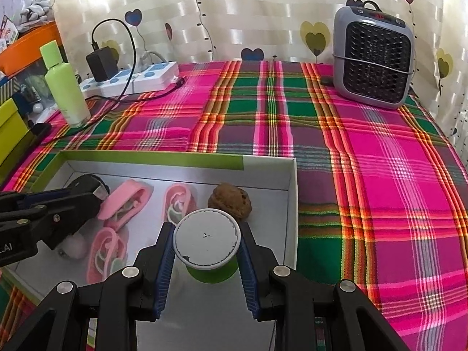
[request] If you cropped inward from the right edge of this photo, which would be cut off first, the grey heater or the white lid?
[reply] The grey heater.
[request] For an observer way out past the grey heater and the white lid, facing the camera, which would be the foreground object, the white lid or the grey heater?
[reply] The grey heater.
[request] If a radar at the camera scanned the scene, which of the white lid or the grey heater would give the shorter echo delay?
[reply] The white lid.
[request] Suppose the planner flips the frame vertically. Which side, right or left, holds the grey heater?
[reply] Right.
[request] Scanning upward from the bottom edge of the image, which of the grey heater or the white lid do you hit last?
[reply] The grey heater.
